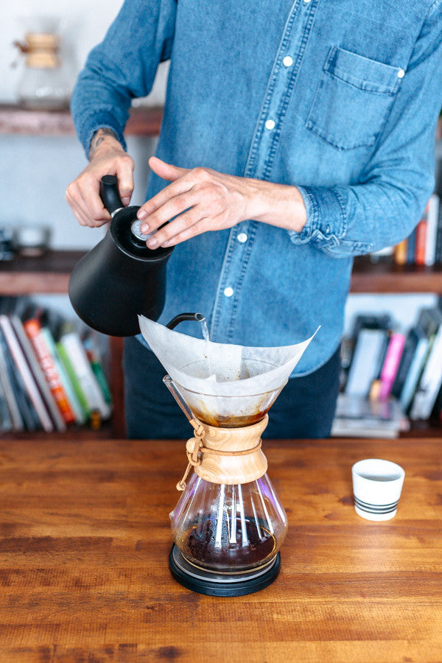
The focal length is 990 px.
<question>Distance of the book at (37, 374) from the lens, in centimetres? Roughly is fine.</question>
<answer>216 centimetres.</answer>
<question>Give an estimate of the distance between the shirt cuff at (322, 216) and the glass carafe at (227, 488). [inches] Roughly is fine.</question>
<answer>17 inches.</answer>
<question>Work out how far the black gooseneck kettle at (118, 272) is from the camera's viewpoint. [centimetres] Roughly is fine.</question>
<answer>116 centimetres.</answer>
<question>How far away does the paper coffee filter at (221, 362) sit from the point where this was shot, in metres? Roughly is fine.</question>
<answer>1.16 metres.</answer>
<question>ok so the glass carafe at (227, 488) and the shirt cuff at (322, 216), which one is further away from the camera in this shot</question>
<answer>The shirt cuff.</answer>
